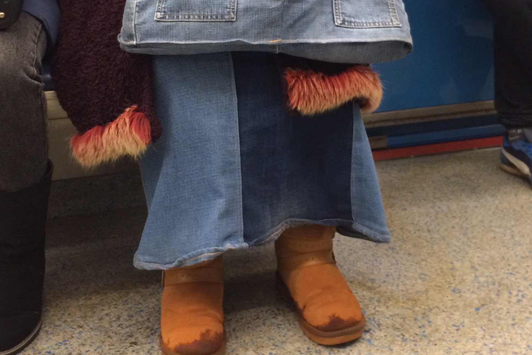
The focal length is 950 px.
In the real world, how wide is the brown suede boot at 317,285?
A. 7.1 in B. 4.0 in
B
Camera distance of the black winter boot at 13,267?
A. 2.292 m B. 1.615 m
B
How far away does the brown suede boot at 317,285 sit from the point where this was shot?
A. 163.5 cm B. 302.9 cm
A
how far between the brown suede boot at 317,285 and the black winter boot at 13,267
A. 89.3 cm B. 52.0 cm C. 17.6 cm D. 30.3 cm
B
